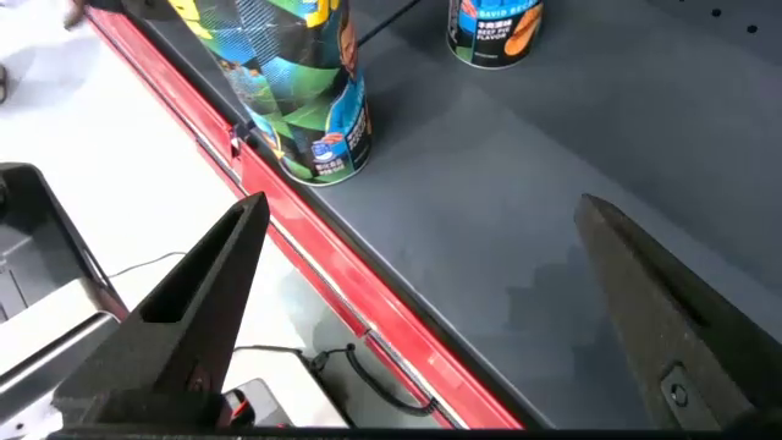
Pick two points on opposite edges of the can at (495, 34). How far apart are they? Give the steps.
Actual size ≈ 5.9 cm
Endpoints: (447, 34), (535, 34)
Apparent size = 535 - 447 = 88 px
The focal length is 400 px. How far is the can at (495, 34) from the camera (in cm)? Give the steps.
Depth = focal length * actual size / apparent size = 400 * 5.9 / 88 = 26.8 cm
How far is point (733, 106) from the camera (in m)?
0.257
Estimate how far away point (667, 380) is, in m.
0.082
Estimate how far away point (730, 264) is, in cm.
21.9
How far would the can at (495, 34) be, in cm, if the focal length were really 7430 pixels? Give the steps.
Depth = focal length * actual size / apparent size = 7430 * 5.9 / 88 = 498.1 cm
